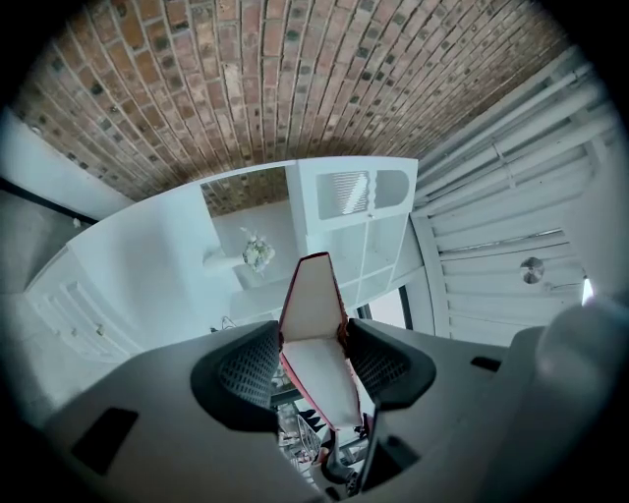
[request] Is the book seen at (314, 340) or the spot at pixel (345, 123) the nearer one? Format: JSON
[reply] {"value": "book seen at (314, 340)"}
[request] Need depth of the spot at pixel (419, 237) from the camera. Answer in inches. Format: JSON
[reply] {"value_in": 63.8}
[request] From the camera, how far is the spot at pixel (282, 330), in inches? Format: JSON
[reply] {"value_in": 3.7}
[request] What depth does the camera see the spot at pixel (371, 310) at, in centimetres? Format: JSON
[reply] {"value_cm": 187.2}
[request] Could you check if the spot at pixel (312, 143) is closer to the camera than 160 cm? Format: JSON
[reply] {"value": true}
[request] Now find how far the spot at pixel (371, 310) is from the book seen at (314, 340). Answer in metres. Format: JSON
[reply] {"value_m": 2.097}
